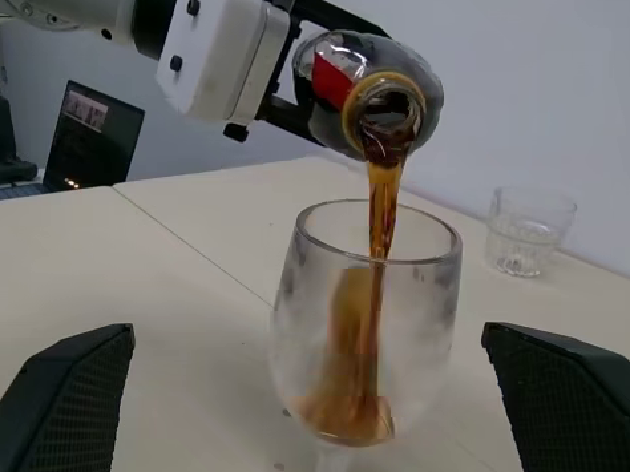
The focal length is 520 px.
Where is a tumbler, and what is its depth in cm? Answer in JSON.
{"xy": [529, 230], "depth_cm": 55.0}
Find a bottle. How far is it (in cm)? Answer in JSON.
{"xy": [366, 88], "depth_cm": 18.0}
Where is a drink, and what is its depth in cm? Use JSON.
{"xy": [374, 224], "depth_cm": 19.7}
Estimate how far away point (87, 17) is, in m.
0.231
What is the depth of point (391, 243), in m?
0.201
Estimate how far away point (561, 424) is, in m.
0.078
